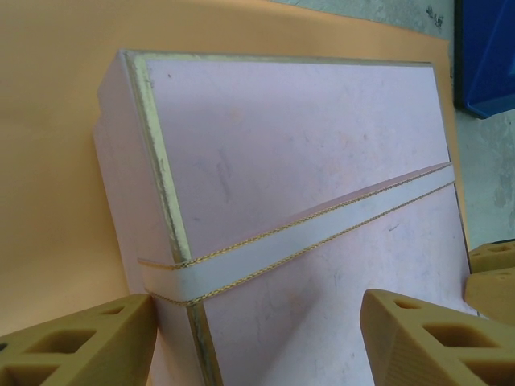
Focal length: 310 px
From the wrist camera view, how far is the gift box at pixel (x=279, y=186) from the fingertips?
It's 3.6 cm.
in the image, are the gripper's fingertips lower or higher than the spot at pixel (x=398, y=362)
The gripper's fingertips are higher in the image.
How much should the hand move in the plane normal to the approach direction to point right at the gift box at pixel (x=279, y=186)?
The gripper should go 0.6 cm to the right and 3.3 cm up.
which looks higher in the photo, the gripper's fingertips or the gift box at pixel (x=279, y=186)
The gift box at pixel (x=279, y=186) is higher in the photo.
